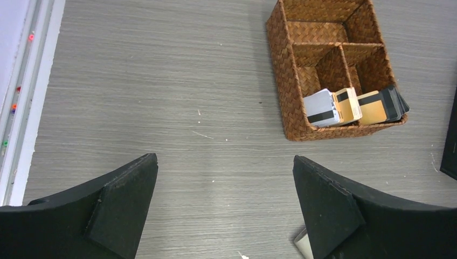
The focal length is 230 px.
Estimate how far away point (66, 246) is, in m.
0.066
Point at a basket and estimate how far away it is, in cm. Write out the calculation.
Position in the image: (329, 53)
Edges: (275, 75), (387, 56)
Size in the image = √((387 − 275)² + (75 − 56)²) = 114 px
Physical size ≈ 20.6 cm
Distance from the camera = focal length × physical size ÷ size in the image = 230 × 20.6 ÷ 114 = 41.6 cm
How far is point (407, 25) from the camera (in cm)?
55.5
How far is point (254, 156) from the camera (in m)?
0.403
